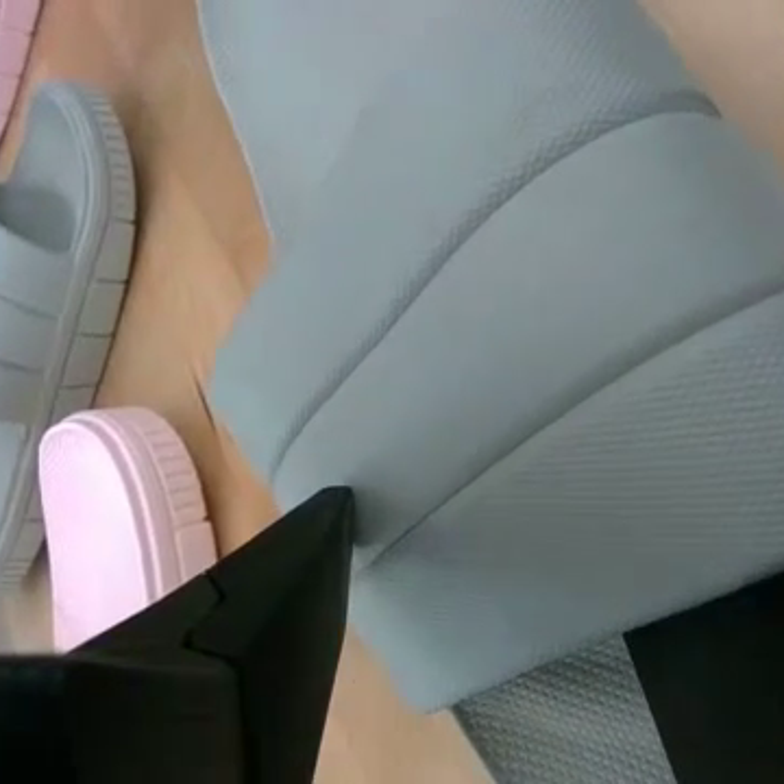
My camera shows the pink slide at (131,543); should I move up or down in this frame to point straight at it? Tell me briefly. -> Needs to go down.
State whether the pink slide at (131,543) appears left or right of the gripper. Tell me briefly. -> Hmm, left.
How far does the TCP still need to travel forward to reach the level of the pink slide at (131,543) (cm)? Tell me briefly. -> 9.4 cm in the pointing direction.
